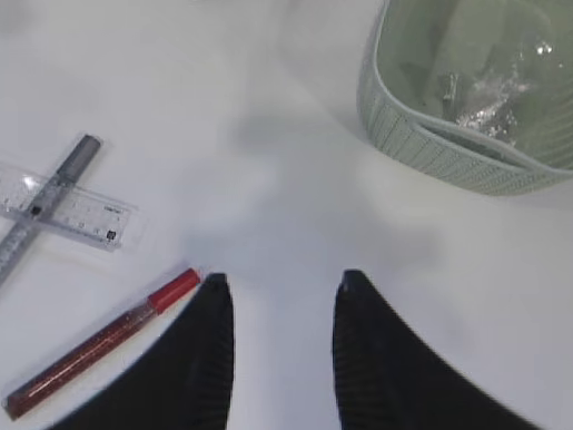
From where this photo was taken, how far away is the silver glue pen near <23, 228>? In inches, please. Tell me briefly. It's about 14.0 inches away.
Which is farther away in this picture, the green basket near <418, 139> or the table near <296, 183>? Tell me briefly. Looks like the table.
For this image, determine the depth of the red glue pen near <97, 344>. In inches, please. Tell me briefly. Maybe 13.2 inches.
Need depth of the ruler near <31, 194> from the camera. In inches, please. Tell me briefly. 14.3 inches from the camera.
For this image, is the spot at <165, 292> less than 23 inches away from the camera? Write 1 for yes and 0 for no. 1
